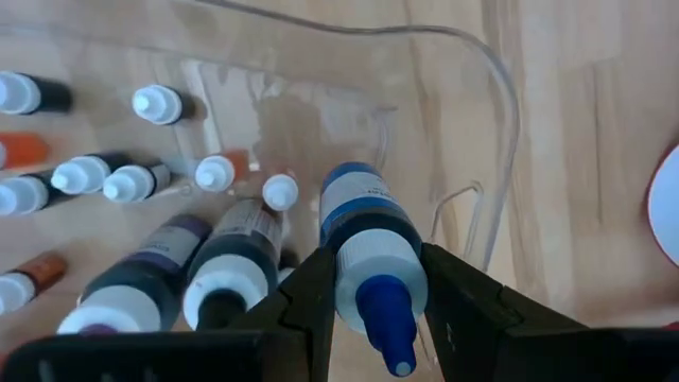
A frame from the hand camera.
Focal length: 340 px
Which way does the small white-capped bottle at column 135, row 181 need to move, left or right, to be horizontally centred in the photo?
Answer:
right
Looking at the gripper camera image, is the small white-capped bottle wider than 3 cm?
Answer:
no
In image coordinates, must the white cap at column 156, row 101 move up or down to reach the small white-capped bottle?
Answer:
down
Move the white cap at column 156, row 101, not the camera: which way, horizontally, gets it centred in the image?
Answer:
right
